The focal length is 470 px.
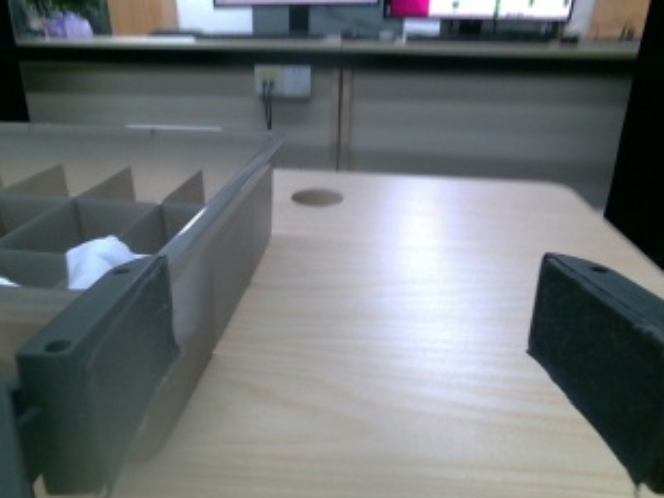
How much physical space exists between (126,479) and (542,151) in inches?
50.25

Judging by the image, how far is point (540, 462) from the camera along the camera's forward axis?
17.8 cm

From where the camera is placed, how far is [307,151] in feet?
4.641

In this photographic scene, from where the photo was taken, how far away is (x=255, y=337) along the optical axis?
0.247 metres

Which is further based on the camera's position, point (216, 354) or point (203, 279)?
point (216, 354)

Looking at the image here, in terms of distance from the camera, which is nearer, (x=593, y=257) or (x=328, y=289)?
(x=328, y=289)

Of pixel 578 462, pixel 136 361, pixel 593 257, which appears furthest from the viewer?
pixel 593 257

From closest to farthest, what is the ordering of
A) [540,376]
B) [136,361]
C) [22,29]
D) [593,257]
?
[136,361] → [540,376] → [593,257] → [22,29]

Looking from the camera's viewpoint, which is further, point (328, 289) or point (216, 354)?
point (328, 289)

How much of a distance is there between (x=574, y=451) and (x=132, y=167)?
12.96 inches

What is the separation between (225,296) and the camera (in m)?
0.240

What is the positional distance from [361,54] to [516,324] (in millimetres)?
1068

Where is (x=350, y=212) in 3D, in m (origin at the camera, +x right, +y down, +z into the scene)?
(0.016, -0.032, 0.409)

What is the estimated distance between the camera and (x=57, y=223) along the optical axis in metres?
0.273

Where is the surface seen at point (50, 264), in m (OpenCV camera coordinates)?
(-0.136, 0.007, 0.220)

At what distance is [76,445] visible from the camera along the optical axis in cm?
6.4

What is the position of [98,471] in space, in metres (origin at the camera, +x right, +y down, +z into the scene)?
(-0.034, 0.032, 0.066)

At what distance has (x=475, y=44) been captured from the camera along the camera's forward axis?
1099 mm

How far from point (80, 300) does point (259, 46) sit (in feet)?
4.224

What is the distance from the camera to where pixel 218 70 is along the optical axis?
4.408ft

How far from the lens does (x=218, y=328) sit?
23.7cm

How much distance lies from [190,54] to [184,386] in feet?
4.344

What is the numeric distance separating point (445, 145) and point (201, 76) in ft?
2.388
